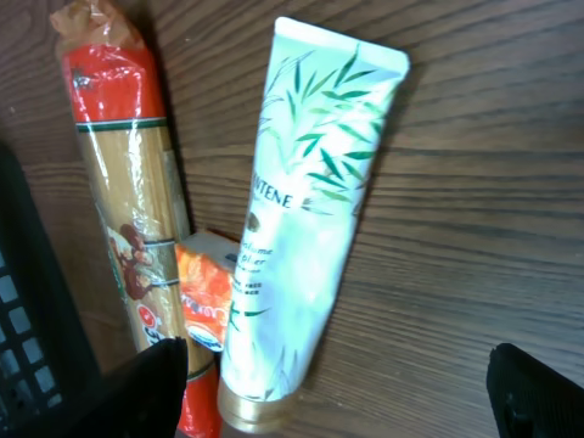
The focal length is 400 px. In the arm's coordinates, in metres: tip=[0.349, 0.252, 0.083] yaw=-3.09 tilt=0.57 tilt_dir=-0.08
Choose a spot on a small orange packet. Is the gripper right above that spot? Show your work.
Small orange packet: pixel (208, 251)
Going straight down, the gripper lands at: (454, 236)
Error right in the image ≈ -0.139 m
Error up in the image ≈ -0.037 m
Image right, in the arm's axes = (cos(yaw), sin(yaw)) = (cos(-3.09), sin(-3.09)) = (-0.999, -0.052)
Image up, in the arm's axes = (-sin(yaw), cos(yaw)) = (0.052, -0.999)
Move = error right × image right + error up × image up = -0.139 × (-0.999, -0.052) + (-0.037) × (0.052, -0.999) = (0.137, 0.044) m
Target = tip + move = (0.349, 0.252) + (0.137, 0.044) = (0.486, 0.296) m
Distance to move = √(0.137² + 0.044²) = 0.144 m
Lined up (within 0.02 m)? 0.144 ≥ 0.02, so no
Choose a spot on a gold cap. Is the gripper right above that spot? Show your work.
Gold cap: pixel (257, 417)
Going straight down, the gripper lands at: (454, 236)
Error right in the image ≈ -0.083 m
Error up in the image ≈ -0.113 m
Image right, in the arm's axes = (cos(yaw), sin(yaw)) = (cos(-3.09), sin(-3.09)) = (-0.999, -0.052)
Image up, in the arm's axes = (-sin(yaw), cos(yaw)) = (0.052, -0.999)
Move = error right × image right + error up × image up = -0.083 × (-0.999, -0.052) + (-0.113) × (0.052, -0.999) = (0.077, 0.117) m
Target = tip + move = (0.349, 0.252) + (0.077, 0.117) = (0.426, 0.369) m
Distance to move = √(0.077² + 0.117²) = 0.140 m
Lined up (within 0.02 m)? 0.140 ≥ 0.02, so no
